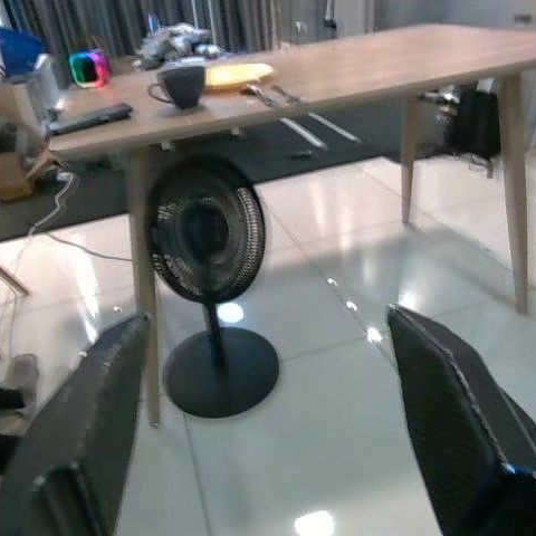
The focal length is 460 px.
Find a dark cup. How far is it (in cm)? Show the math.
Location: (182, 85)
Endpoints: (176, 66), (176, 105)
Span in the image = 105 - 66 = 39 px
Physical span ~ 6.7 cm
Distance from the camera = focal length * physical span / span in the image = 460 * 6.7 / 39 = 79.0 cm
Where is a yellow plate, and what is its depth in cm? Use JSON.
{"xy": [239, 75], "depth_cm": 97.4}
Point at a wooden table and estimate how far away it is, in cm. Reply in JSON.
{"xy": [341, 78], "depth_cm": 92.8}
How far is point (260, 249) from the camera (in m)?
1.030
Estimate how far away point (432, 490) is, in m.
0.086
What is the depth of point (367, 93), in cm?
81.3
